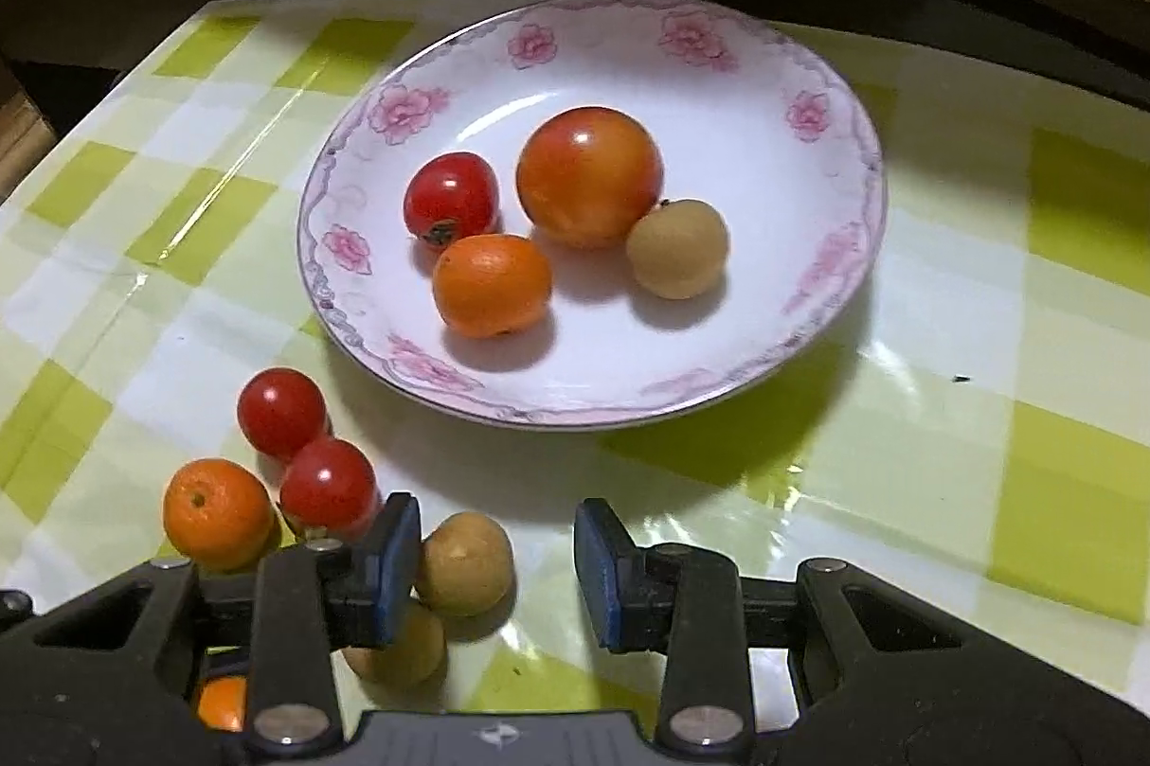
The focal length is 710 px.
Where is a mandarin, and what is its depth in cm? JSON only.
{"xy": [490, 281], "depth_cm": 19.0}
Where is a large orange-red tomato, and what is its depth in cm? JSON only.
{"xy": [589, 170], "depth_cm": 19.3}
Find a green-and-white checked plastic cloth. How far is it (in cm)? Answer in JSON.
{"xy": [1021, 436], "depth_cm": 16.0}
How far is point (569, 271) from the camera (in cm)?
21.9
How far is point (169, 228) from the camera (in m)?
0.288
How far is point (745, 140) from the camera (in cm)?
22.7
